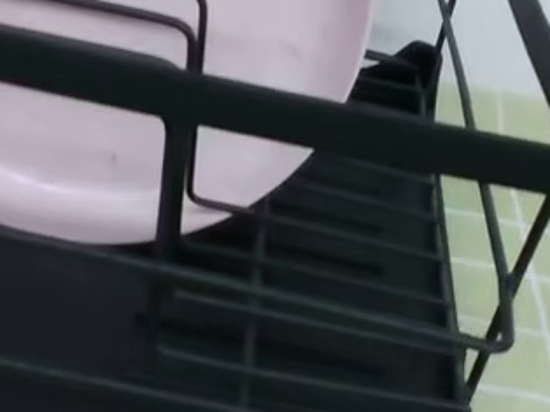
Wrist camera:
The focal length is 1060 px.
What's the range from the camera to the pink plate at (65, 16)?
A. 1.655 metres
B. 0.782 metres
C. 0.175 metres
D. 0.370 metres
D
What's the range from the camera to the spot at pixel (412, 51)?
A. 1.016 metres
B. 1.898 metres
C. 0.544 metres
C
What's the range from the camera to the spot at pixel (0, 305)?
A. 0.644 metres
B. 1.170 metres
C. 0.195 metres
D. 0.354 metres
D
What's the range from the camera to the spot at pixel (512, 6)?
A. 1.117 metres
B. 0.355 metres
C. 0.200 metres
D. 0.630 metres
B
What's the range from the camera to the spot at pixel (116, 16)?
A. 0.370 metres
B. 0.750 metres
A
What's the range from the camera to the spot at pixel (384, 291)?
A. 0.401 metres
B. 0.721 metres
A
